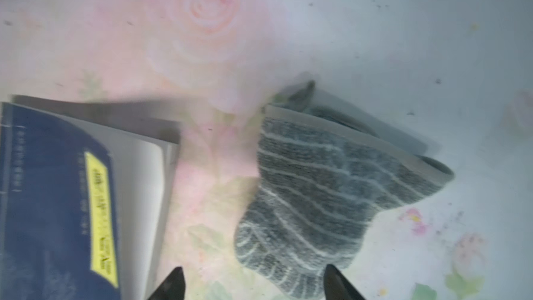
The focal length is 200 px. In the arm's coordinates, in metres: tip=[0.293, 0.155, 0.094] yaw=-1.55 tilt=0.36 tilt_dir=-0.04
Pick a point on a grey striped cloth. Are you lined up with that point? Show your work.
Grey striped cloth: pixel (326, 197)
Spot straight below the gripper: (245, 216)
Gap right in the image ~ 0.050 m
Gap up in the image ~ 0.024 m
Image right, in the arm's axes = (cos(yaw), sin(yaw)) = (cos(-1.55), sin(-1.55)) = (0.021, -1.000)
Image up, in the arm's axes = (-sin(yaw), cos(yaw)) = (1.000, 0.021)
Move = gap right * image right + gap up * image up = 0.050 * (0.021, -1.000) + 0.024 * (1.000, 0.021) = (0.025, -0.049) m
Target = tip + move = (0.293, 0.155) + (0.025, -0.049) = (0.318, 0.106) m
Length of the move = sqrt(0.025**2 + (-0.049)**2) = 0.055 m
Lined up (within 0.02 m)? 0.055 >= 0.02, so no
